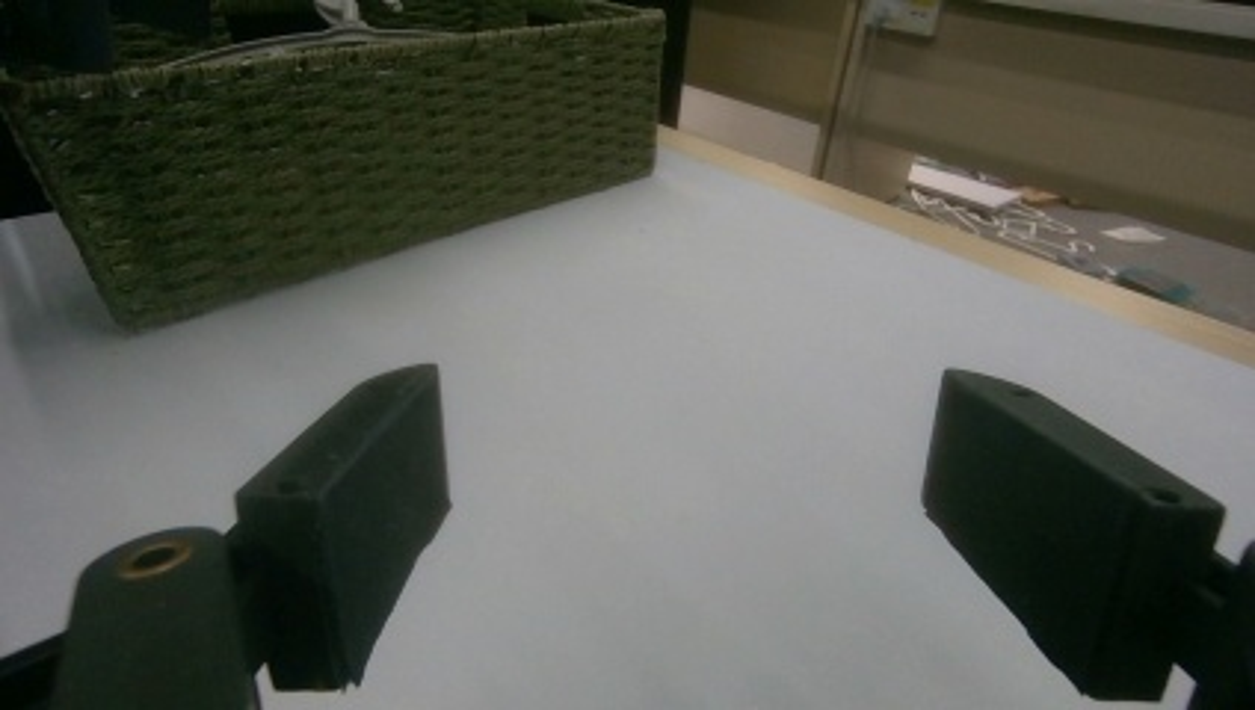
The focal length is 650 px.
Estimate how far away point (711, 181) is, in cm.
52.3
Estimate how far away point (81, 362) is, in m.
0.304
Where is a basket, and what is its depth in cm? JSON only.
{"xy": [356, 134], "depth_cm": 35.4}
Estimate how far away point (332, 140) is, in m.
0.347
